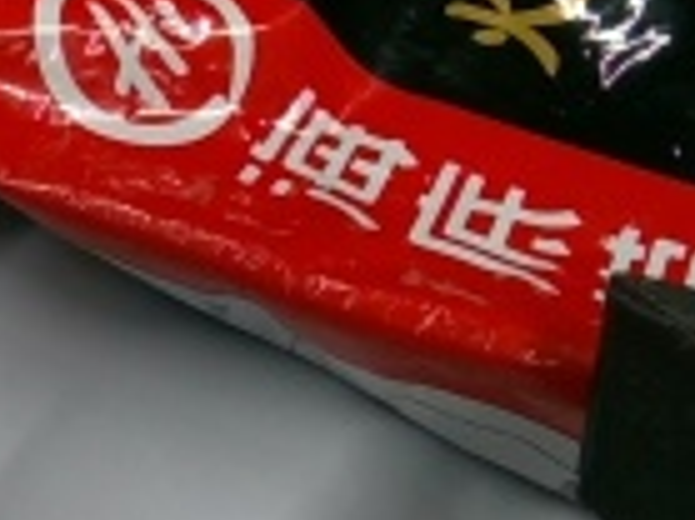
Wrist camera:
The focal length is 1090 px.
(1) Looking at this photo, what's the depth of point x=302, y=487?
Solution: The distance between the lens and point x=302, y=487 is 13.0 centimeters.
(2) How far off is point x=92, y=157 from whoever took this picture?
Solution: By my estimate, point x=92, y=157 is 11.8 centimeters from the camera.
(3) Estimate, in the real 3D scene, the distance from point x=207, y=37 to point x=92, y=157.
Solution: Point x=207, y=37 and point x=92, y=157 are 2.2 centimeters apart.
